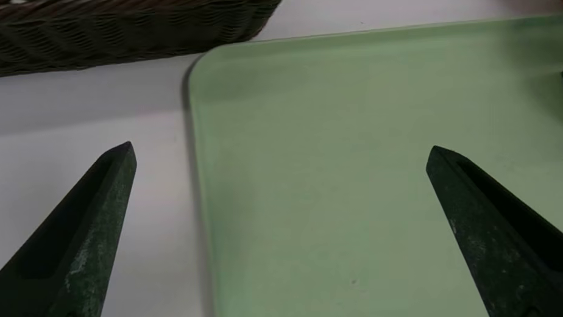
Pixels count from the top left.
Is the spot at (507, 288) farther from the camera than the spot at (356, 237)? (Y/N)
N.

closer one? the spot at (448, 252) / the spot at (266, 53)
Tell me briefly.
The spot at (448, 252) is in front.

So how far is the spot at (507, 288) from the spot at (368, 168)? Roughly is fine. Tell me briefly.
Straight line: 8 inches.

